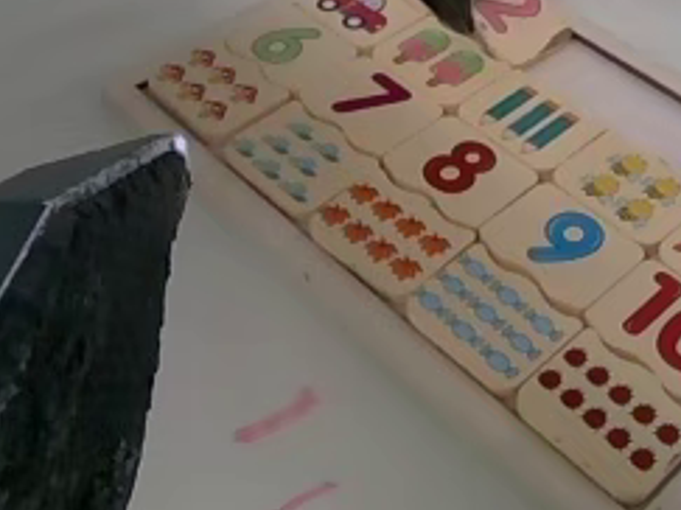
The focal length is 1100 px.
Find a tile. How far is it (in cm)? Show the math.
Location: (592, 402)
Edge pixels: (547, 368), (674, 469)
Apparent size = √((674 − 547)² + (469 − 368)²) = 162 px
Real size ≈ 3.5 cm
Distance from the camera = focal length × real size ÷ apparent size = 1100 × 3.5 ÷ 162 = 23.8 cm
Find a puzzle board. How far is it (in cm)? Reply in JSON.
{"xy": [617, 281], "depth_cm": 27.1}
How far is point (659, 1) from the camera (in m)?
0.36
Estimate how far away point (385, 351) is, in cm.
25.7
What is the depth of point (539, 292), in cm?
26.8
